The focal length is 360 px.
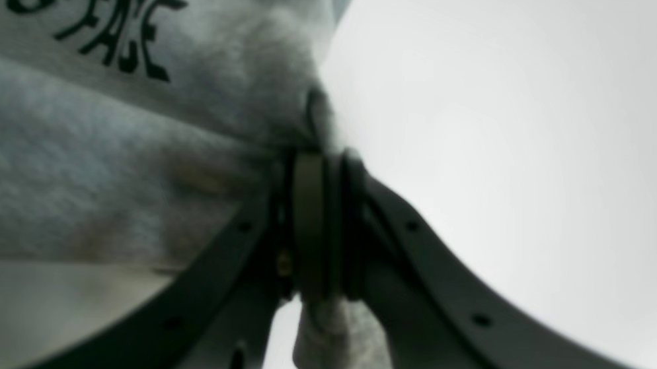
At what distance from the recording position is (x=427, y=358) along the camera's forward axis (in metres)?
0.068

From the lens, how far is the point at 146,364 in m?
0.049

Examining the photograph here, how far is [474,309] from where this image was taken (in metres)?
0.060

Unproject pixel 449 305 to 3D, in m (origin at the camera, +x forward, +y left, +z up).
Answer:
(0.061, -0.020, -0.020)

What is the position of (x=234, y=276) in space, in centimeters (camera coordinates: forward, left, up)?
(6.9, 1.8, -1.8)

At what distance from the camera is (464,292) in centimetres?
6.4

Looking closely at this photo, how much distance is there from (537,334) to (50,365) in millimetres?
70

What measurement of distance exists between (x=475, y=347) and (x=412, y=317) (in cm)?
2.1

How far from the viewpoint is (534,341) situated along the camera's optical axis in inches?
2.11

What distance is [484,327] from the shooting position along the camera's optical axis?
5.7 centimetres

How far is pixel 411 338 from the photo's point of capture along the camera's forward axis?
76mm

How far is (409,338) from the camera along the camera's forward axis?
0.076 meters

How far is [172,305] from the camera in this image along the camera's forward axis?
0.201 feet

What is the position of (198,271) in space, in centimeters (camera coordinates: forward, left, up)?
(7.0, 2.5, -1.7)
